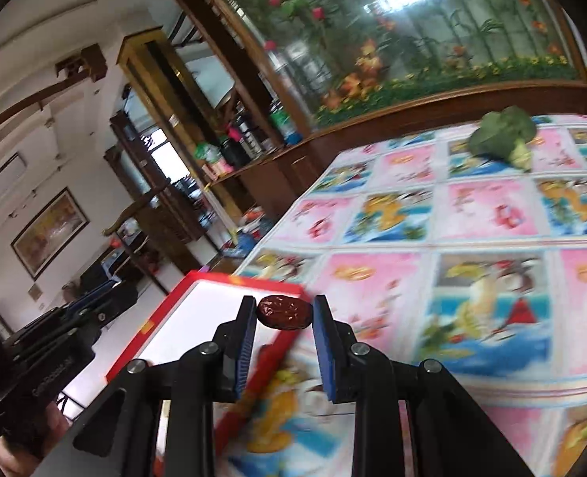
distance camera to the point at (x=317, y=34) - 96.1 cm.
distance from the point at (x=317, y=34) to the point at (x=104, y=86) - 309.7 cm.
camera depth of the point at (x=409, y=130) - 103.1 cm.
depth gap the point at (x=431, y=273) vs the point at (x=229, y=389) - 15.2 cm.
